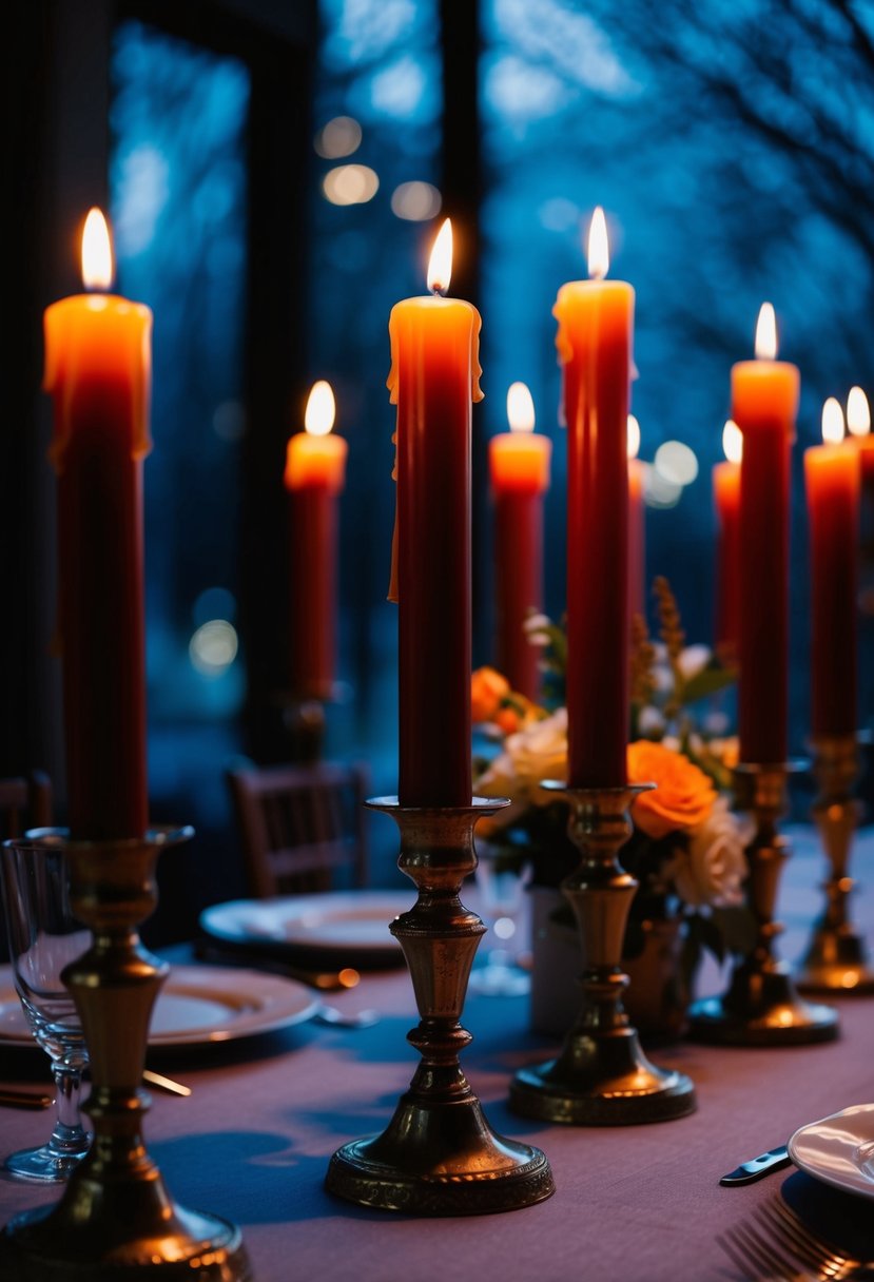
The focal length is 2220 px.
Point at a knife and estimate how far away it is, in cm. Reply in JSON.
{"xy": [757, 1167], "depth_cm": 102.7}
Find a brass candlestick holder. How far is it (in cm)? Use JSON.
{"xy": [438, 1093], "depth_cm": 99.9}
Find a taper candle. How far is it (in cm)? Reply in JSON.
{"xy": [100, 542], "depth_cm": 90.1}
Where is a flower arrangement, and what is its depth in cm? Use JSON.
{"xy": [656, 752], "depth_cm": 125.9}
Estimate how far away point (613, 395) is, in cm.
113.9
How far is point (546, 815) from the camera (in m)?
1.307
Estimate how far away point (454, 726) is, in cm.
100.3
